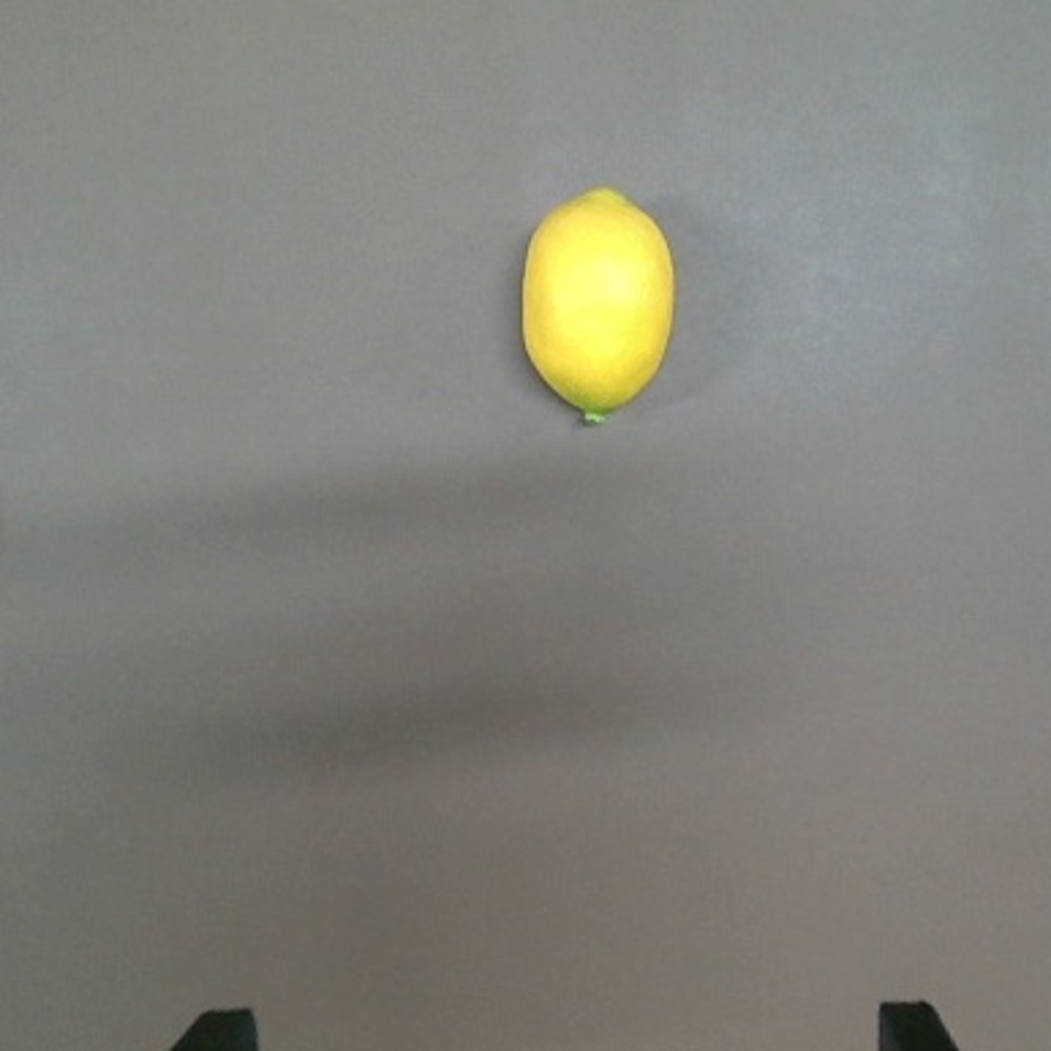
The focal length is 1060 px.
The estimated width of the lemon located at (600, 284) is 6.0 centimeters.
